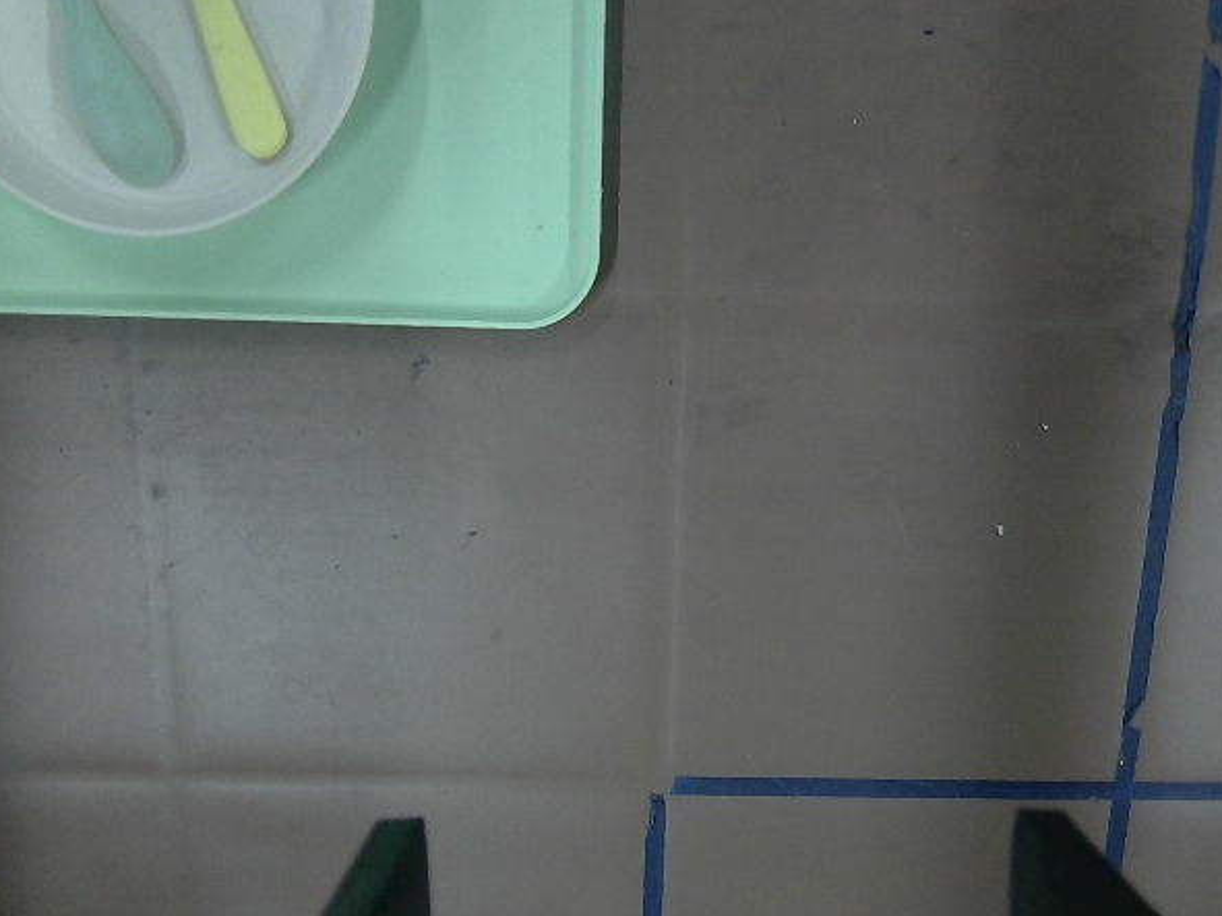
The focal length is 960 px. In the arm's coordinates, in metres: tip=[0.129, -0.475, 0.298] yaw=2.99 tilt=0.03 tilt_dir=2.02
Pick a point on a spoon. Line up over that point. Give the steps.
Spoon: at (123, 112)
Going straight down, the gripper lands at: (663, 536)
Gap right in the picture ≈ -0.231 m
Gap up in the picture ≈ 0.193 m
Picture right, in the arm's axes = (cos(yaw), sin(yaw)) = (cos(2.99), sin(2.99)) = (-0.989, 0.151)
Picture up, in the arm's axes = (-sin(yaw), cos(yaw)) = (-0.151, -0.989)
Move = gap right × picture right + gap up × picture up = -0.231 × (-0.989, 0.151) + 0.193 × (-0.151, -0.989) = (0.199, -0.226) m
Goal = tip + move = (0.129, -0.475) + (0.199, -0.226) = (0.328, -0.701) m
Distance to move = √(0.199² + (-0.226)²) = 0.301 m
Lined up already (within 0.02 m)? 0.301 ≥ 0.02, so no
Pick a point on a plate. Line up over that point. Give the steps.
Plate: at (315, 36)
Going straight down, the gripper lands at: (663, 536)
Gap right in the picture ≈ -0.145 m
Gap up in the picture ≈ 0.223 m
Picture right, in the arm's axes = (cos(yaw), sin(yaw)) = (cos(2.99), sin(2.99)) = (-0.989, 0.151)
Picture up, in the arm's axes = (-sin(yaw), cos(yaw)) = (-0.151, -0.989)
Move = gap right × picture right + gap up × picture up = -0.145 × (-0.989, 0.151) + 0.223 × (-0.151, -0.989) = (0.110, -0.242) m
Goal = tip + move = (0.129, -0.475) + (0.110, -0.242) = (0.239, -0.717) m
Distance to move = √(0.110² + (-0.242)²) = 0.266 m
Lined up already (within 0.02 m)? 0.266 ≥ 0.02, so no
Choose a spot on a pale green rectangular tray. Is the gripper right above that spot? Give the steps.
Pale green rectangular tray: at (447, 209)
Going straight down, the gripper lands at: (663, 536)
Gap right in the picture ≈ -0.093 m
Gap up in the picture ≈ 0.150 m
Picture right, in the arm's axes = (cos(yaw), sin(yaw)) = (cos(2.99), sin(2.99)) = (-0.989, 0.151)
Picture up, in the arm's axes = (-sin(yaw), cos(yaw)) = (-0.151, -0.989)
Move = gap right × picture right + gap up × picture up = -0.093 × (-0.989, 0.151) + 0.150 × (-0.151, -0.989) = (0.069, -0.162) m
Goal = tip + move = (0.129, -0.475) + (0.069, -0.162) = (0.198, -0.637) m
Distance to move = √(0.069² + (-0.162)²) = 0.176 m
Lined up (within 0.02 m)? 0.176 ≥ 0.02, so no
